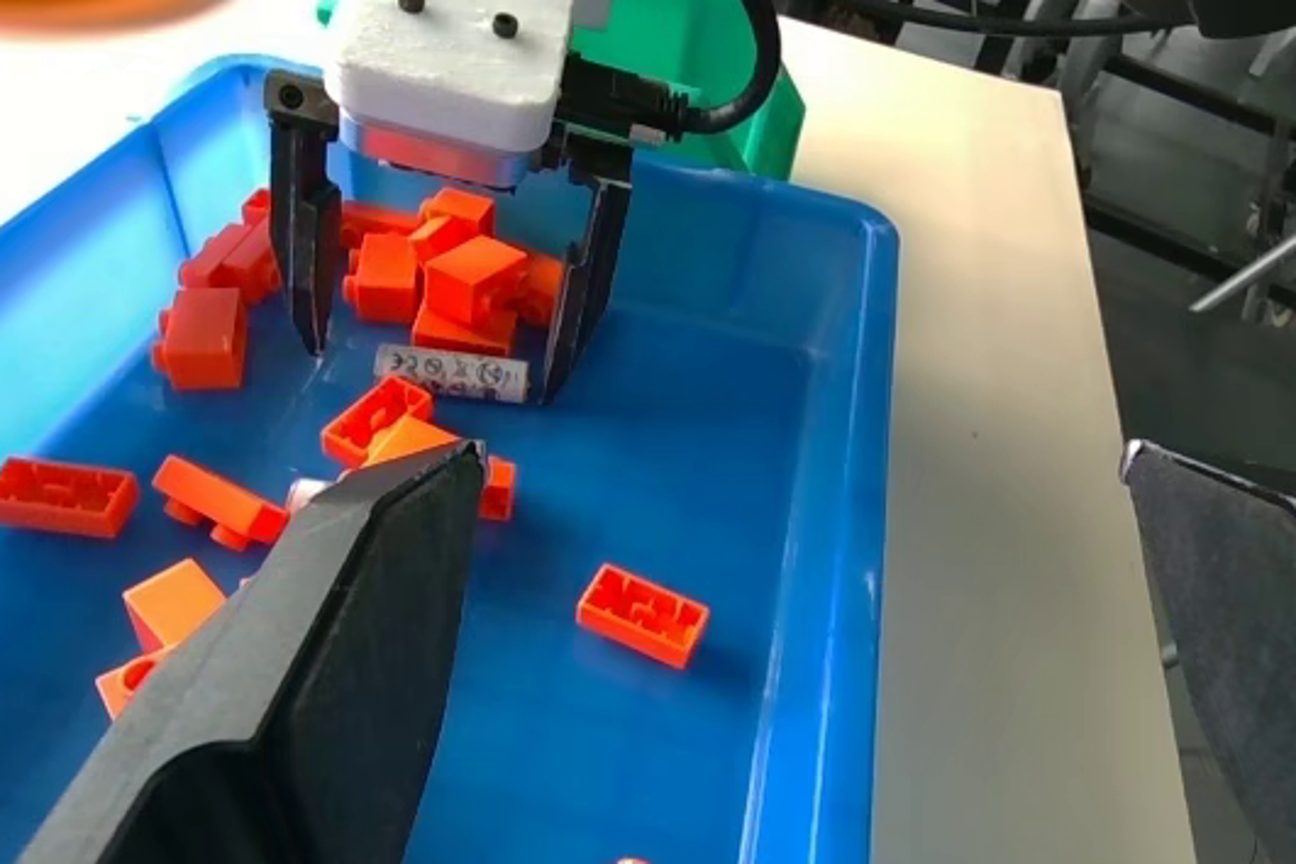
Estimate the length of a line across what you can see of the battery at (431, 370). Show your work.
Actual size ≈ 4.5 cm
Endpoints: (377, 363), (527, 383)
Apparent size = √((527 − 377)² + (383 − 363)²) = 151 px
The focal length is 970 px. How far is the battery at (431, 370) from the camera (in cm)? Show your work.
Depth = focal length × actual size / apparent size = 970 × 4.5 / 151 = 28.9 cm
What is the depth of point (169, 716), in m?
0.06
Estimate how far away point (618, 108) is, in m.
0.25
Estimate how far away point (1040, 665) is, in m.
0.28
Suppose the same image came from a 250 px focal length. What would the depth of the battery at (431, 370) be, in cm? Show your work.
Depth = focal length × actual size / apparent size = 250 × 4.5 / 151 = 7.5 cm
